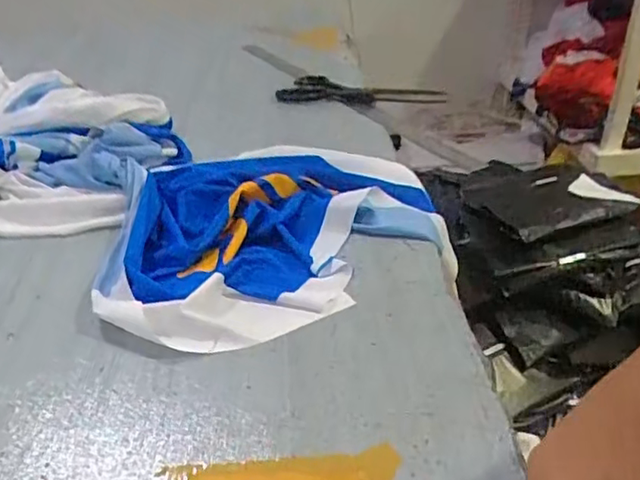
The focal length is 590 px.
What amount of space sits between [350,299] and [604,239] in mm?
719

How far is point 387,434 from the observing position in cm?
37.8

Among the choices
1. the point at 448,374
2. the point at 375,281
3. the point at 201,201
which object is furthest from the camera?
the point at 201,201

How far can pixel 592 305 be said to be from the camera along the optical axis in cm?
105.8

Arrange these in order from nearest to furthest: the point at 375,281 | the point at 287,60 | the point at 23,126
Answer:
1. the point at 375,281
2. the point at 23,126
3. the point at 287,60

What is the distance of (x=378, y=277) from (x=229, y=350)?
0.477 feet

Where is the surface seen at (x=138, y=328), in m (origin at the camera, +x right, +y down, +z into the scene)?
(-0.141, 0.069, 0.451)

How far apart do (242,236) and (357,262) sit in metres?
0.106

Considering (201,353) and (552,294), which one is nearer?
(201,353)

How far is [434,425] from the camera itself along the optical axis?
0.383 metres

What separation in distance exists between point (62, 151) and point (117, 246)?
21.6 centimetres

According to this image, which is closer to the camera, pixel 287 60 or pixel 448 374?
pixel 448 374

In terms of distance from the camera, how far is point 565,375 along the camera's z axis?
1.042 metres

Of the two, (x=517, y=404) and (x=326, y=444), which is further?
(x=517, y=404)

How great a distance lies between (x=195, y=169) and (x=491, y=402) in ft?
1.261

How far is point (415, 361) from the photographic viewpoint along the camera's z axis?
0.429m

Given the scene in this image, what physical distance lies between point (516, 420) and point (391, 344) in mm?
676

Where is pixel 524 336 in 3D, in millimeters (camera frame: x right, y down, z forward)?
(352, 167, 1050)

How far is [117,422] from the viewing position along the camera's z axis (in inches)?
15.57

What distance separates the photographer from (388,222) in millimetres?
570

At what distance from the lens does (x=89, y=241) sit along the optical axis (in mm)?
590

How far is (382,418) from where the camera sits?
0.389 metres

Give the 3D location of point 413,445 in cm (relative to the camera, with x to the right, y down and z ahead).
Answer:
(5.7, 12.7, 37.1)
